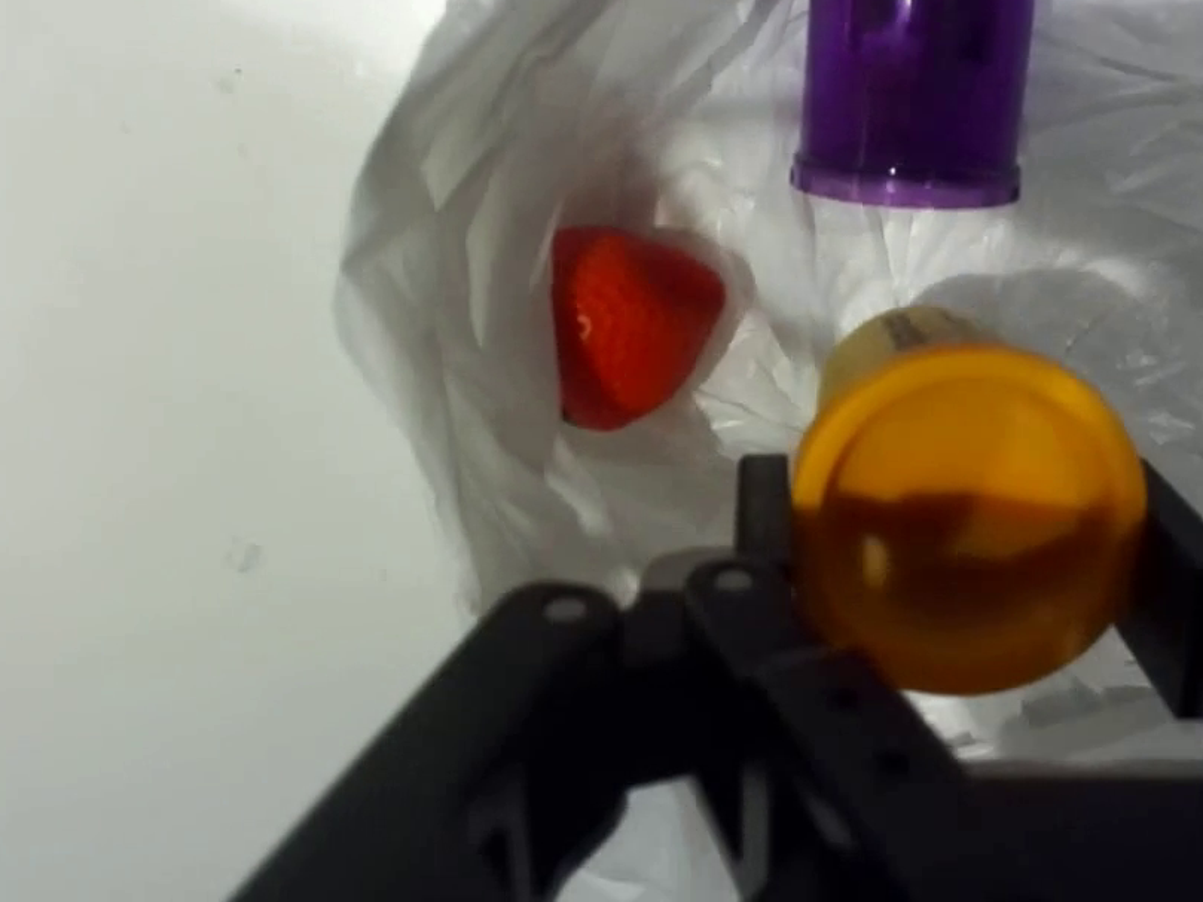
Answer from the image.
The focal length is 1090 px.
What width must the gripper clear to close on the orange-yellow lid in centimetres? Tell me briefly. That'd be about 4.7 cm.
